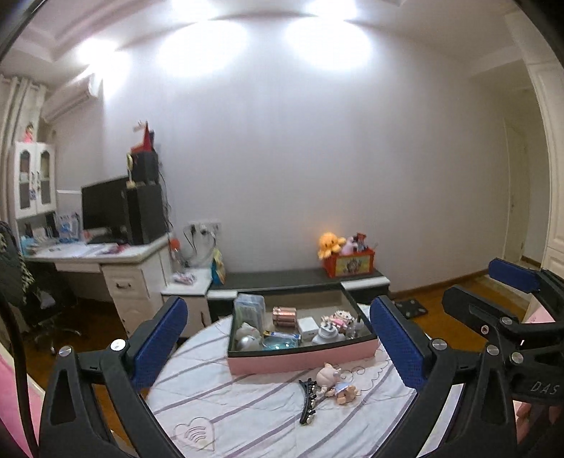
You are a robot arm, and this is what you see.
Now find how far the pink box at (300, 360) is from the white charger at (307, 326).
They're about 0.104 metres apart.

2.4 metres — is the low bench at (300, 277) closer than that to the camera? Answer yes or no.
Yes

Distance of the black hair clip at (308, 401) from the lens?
Approximately 0.255 metres.

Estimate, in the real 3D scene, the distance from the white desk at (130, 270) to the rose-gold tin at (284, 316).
~0.938 metres

